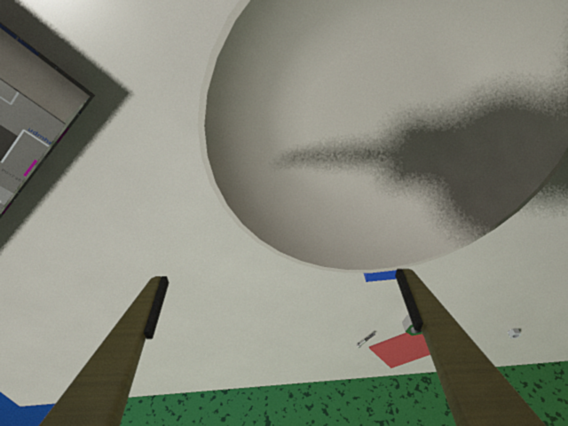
Input: Between pixel 24,164 and the tile at pixel 401,350, which is further from where the shot was taken?
Output: The tile at pixel 401,350
Input: In this picture, how far from the camera is the bolt at pixel 365,340?
Output: 34.1 centimeters
Input: From where this photo was taken, how far away is the nut at pixel 514,334?
Output: 34.0 centimeters
Input: Which sits closer to the camera, pixel 233,42 or pixel 67,273, in this frame?
Output: Pixel 233,42
Input: What's the depth of pixel 256,100 in this frame?
Output: 17.7 centimeters
Input: Does pixel 480,161 lie farther from the camera than pixel 480,343? Reply YES or NO.
Output: NO
